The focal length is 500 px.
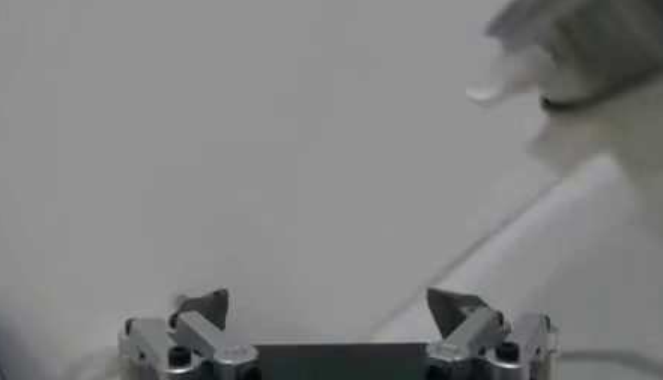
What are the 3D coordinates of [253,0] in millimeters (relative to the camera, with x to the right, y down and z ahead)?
(-106, -254, 657)

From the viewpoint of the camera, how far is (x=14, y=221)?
74.7 cm

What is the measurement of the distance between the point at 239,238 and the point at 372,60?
12.17 inches

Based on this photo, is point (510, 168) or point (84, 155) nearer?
point (510, 168)

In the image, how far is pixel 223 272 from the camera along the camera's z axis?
2.383ft

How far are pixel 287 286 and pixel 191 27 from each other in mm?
389

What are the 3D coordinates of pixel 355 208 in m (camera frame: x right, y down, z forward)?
(0.032, 0.025, 0.692)

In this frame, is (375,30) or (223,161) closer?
(375,30)

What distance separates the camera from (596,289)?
41.8 cm

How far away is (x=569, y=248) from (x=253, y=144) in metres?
0.409

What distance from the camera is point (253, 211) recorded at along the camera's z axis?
706 millimetres

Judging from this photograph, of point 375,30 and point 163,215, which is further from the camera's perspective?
point 163,215

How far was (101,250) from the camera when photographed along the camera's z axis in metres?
0.740

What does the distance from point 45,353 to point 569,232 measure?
78.8 cm

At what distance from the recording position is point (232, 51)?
2.202ft

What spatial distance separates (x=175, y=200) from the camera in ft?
2.346

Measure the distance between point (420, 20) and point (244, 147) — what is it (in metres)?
0.289

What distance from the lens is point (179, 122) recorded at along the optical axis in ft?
2.282

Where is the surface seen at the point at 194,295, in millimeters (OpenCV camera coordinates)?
(-207, 158, 736)

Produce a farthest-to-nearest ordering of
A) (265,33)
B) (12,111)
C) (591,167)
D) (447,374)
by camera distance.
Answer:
(12,111) → (265,33) → (591,167) → (447,374)

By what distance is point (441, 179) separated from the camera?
0.675 m

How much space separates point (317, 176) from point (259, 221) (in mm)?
108

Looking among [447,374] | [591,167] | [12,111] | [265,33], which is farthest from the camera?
[12,111]
